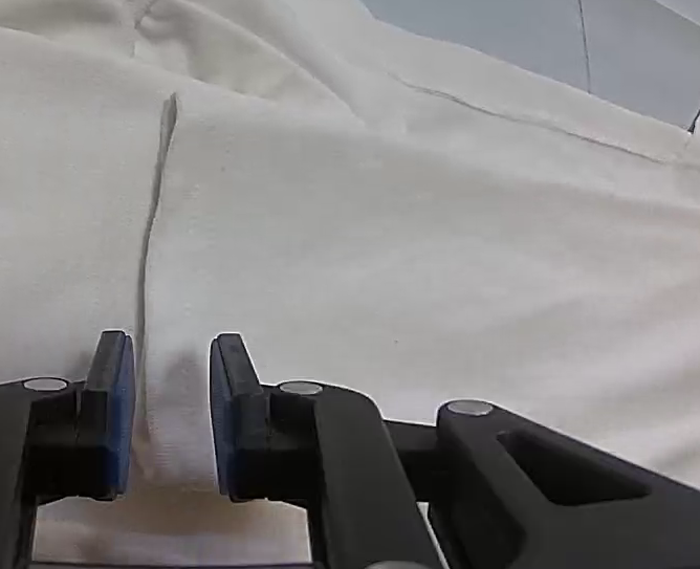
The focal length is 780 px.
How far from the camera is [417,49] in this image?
0.275 m

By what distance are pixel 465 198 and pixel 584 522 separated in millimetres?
185

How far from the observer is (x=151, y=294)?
18.7cm

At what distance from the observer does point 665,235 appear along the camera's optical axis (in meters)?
0.306

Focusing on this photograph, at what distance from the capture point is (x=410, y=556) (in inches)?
2.80

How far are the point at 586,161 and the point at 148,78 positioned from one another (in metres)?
0.189

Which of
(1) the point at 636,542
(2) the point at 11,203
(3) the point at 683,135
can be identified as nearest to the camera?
(1) the point at 636,542

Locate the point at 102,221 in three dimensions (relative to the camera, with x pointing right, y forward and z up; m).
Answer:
(-0.060, 0.184, 0.015)

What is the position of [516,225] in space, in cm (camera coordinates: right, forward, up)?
(5.7, 26.5, 1.9)

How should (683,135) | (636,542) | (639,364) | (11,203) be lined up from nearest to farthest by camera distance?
(636,542)
(11,203)
(639,364)
(683,135)

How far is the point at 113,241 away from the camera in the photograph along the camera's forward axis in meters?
0.185

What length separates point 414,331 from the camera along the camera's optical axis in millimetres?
229

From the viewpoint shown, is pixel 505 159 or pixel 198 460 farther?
pixel 505 159

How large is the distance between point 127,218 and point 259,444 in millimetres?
99

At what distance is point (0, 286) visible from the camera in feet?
0.559

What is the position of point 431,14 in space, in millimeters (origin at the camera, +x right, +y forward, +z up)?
(33, 283, 100)

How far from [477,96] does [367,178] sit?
79 millimetres

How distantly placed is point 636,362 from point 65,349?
206 millimetres

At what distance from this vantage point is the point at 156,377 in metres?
0.182

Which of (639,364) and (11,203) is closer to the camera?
(11,203)

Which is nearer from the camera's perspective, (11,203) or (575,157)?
(11,203)

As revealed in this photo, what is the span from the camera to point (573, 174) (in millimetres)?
300

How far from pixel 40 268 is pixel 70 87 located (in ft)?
0.152
